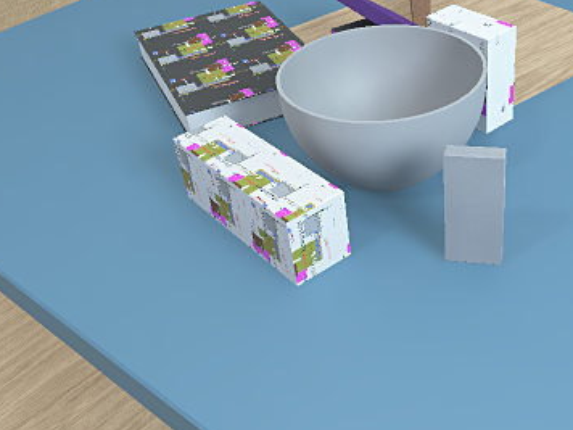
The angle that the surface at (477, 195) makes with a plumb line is 0°.
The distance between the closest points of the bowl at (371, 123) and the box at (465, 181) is 38 mm.
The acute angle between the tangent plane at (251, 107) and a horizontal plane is 89°.
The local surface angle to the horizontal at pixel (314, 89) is 72°.
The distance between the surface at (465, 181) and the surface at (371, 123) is 73 mm.
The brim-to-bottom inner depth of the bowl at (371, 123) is 72 mm.
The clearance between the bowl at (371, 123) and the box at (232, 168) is 17 mm.
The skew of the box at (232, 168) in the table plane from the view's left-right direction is 54°.
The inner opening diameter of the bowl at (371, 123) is 143 mm.
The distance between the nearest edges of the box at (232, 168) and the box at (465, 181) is 62 mm.
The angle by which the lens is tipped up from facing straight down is 53°.
